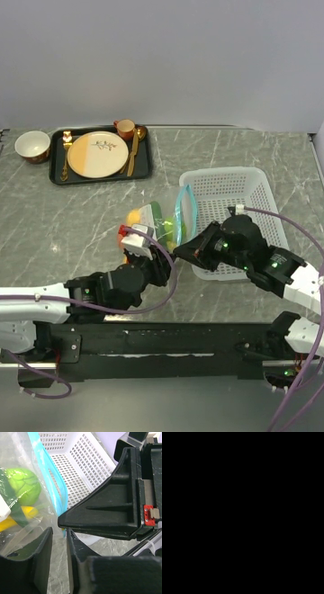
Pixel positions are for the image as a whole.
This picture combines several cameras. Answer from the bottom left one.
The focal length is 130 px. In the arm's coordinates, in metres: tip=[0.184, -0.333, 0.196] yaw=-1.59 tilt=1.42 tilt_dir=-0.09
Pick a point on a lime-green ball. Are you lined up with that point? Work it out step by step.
Lime-green ball: pixel (24, 486)
Going straight down, the gripper lands at: (59, 530)
Gap right in the image ≈ -0.043 m
Gap up in the image ≈ 0.069 m
Image right, in the arm's axes = (cos(yaw), sin(yaw)) = (cos(-1.59), sin(-1.59)) = (-0.019, -1.000)
Image up, in the arm's axes = (-sin(yaw), cos(yaw)) = (1.000, -0.019)
Move = gap right * image right + gap up * image up = -0.043 * (-0.019, -1.000) + 0.069 * (1.000, -0.019) = (0.070, 0.042) m
Goal = tip + move = (0.184, -0.333) + (0.070, 0.042) = (0.254, -0.291) m
Length of the move = sqrt(0.070^2 + 0.042^2) = 0.082 m
Lined up (within 0.02 m)? 0.082 >= 0.02, so no
